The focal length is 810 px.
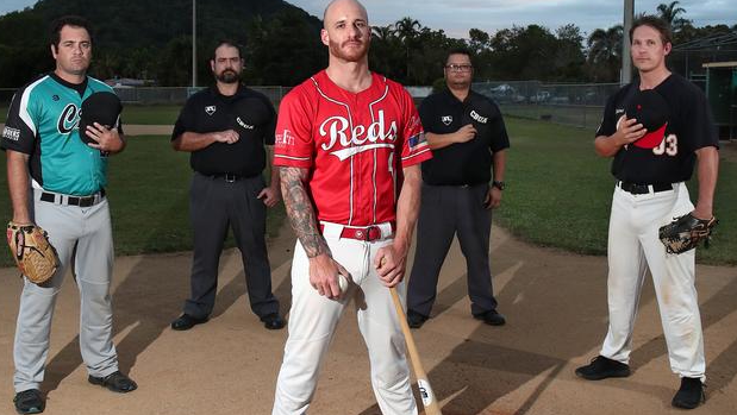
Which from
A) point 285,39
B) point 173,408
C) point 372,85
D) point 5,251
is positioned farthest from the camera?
point 285,39

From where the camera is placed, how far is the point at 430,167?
665 cm

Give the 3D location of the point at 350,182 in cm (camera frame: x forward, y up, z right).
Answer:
(365, 11, -8)

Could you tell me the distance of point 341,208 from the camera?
3.67m

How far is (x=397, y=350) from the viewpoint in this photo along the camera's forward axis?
149 inches

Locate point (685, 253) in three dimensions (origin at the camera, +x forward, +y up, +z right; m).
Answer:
(4.78, -0.28, 1.88)

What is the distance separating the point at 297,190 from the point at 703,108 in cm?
260

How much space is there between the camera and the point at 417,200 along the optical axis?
3792 mm

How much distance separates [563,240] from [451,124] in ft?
13.3

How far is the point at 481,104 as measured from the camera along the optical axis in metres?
6.67

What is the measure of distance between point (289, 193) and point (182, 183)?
43.0ft

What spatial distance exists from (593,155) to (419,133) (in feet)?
62.1

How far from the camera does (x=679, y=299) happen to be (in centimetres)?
482

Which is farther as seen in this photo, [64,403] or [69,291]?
[69,291]

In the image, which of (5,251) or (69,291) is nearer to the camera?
(69,291)

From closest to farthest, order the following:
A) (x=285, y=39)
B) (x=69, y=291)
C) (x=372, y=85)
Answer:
(x=372, y=85) → (x=69, y=291) → (x=285, y=39)

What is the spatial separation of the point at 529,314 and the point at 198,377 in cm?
302

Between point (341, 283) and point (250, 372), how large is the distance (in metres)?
2.12

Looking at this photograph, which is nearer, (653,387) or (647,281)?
(653,387)

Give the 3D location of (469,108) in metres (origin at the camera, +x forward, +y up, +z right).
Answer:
(6.64, 0.81, 0.83)

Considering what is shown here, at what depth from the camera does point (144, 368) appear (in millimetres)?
5570

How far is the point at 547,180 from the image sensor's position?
16622 millimetres

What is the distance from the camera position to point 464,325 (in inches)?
261
